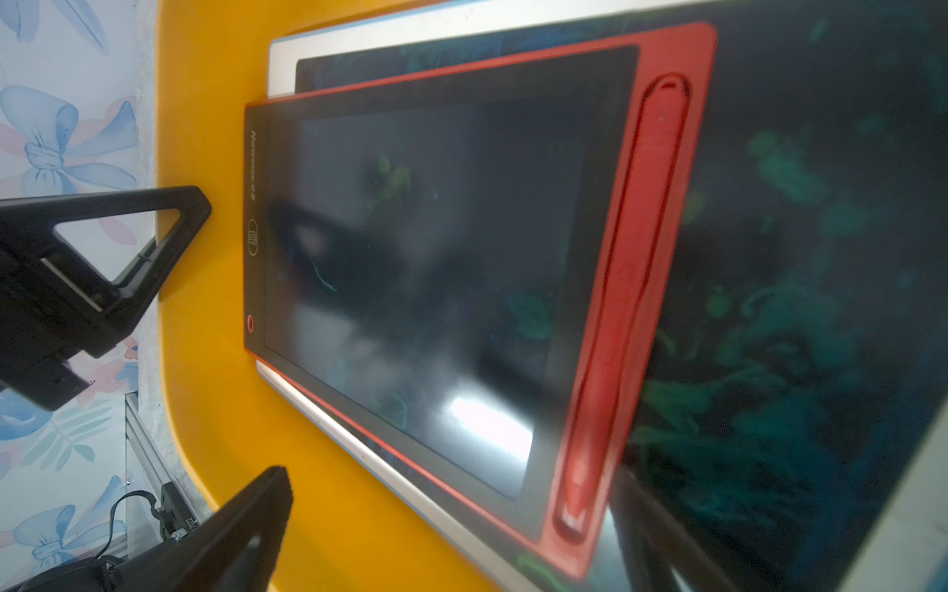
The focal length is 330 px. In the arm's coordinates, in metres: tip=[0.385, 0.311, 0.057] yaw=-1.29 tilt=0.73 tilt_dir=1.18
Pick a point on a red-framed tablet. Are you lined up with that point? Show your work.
Red-framed tablet: at (462, 202)
Where the gripper would land if it went straight down: (494, 453)
Error right in the image ≈ -0.011 m
Error up in the image ≈ 0.080 m
Image right, in the arm's axes = (cos(yaw), sin(yaw)) = (cos(-1.29), sin(-1.29)) = (0.277, -0.961)
Image up, in the arm's axes = (-sin(yaw), cos(yaw)) = (0.961, 0.277)
Move = error right * image right + error up * image up = -0.011 * (0.277, -0.961) + 0.080 * (0.961, 0.277) = (0.074, 0.033) m
Target = tip + move = (0.385, 0.311) + (0.074, 0.033) = (0.459, 0.344) m
Length of the move = sqrt(0.074^2 + 0.033^2) = 0.081 m
Lined up (within 0.02 m)? 0.081 >= 0.02, so no
